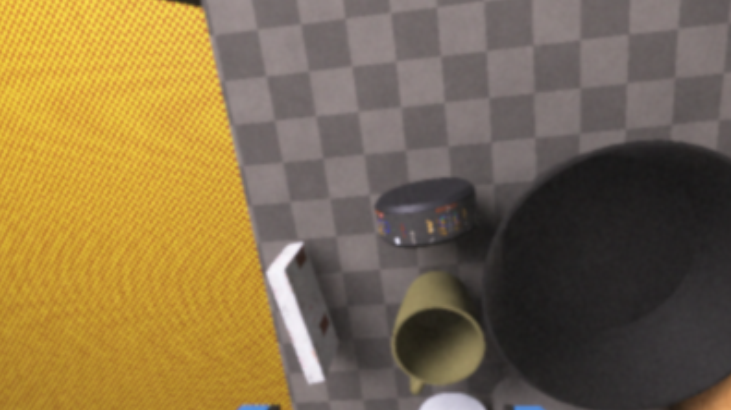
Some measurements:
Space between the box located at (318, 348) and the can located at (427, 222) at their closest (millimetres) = 85
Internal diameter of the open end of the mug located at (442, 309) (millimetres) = 73
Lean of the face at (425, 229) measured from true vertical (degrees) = 89
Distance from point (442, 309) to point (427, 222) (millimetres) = 143
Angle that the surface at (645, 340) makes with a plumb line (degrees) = 16
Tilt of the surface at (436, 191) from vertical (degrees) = 0
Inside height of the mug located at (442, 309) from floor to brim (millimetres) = 76
